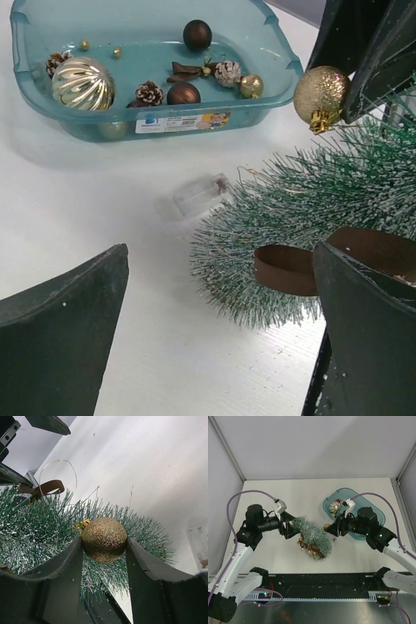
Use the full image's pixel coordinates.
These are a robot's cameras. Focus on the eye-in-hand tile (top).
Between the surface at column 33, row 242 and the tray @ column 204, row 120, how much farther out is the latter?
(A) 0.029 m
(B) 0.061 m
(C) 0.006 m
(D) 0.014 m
(B)
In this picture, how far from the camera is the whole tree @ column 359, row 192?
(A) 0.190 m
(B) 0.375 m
(A)
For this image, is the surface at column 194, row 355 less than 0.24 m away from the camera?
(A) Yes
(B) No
(B)
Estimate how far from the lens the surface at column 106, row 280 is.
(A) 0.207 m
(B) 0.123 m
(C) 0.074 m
(B)
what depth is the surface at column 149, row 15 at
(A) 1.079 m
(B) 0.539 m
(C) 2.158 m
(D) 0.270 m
(B)
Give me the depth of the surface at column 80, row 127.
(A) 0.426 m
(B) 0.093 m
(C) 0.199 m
(A)
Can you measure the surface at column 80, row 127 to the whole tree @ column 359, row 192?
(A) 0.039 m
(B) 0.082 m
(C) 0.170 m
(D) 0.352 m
(D)
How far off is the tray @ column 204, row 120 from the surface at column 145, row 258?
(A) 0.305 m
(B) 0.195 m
(B)
